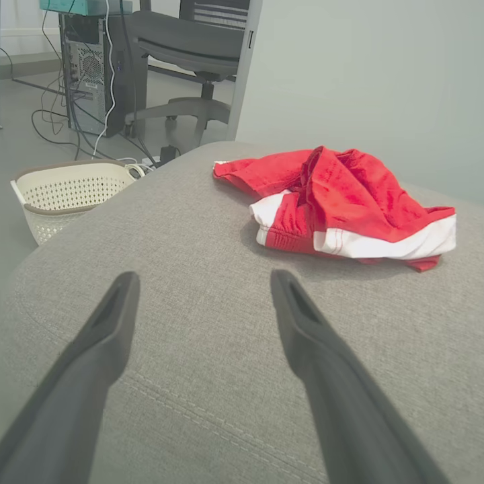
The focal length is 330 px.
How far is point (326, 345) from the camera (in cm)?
7.5
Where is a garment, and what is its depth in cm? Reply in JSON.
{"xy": [334, 209], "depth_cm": 26.0}
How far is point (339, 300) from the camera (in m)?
0.262
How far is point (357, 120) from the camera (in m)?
0.714
